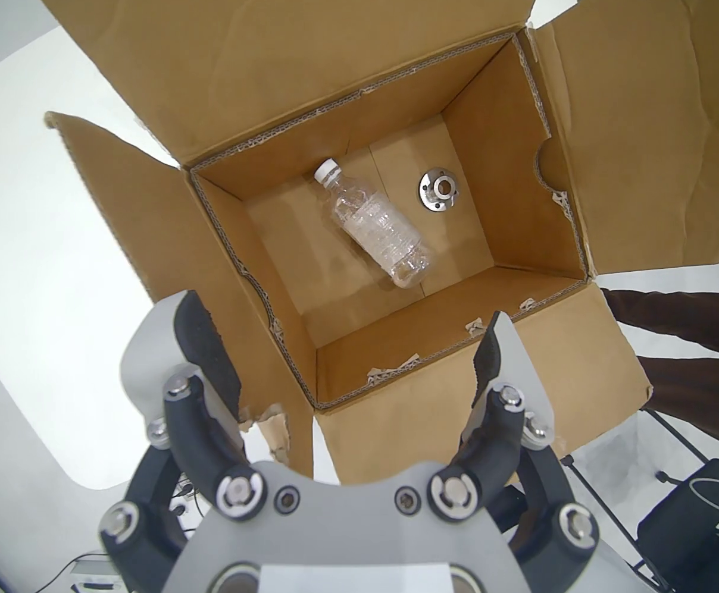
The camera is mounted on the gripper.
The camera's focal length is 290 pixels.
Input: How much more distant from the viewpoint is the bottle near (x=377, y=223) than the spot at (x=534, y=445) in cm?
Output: 26.9
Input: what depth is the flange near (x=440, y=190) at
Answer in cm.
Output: 38.9
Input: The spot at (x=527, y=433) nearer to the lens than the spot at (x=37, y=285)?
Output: yes
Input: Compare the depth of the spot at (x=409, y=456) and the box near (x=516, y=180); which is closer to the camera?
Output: spot at (x=409, y=456)
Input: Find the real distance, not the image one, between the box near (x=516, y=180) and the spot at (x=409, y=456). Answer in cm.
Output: 30.0
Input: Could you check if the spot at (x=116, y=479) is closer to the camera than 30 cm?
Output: no
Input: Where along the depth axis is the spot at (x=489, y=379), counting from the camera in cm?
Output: 10.2
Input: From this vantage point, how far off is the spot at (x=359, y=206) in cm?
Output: 34.3
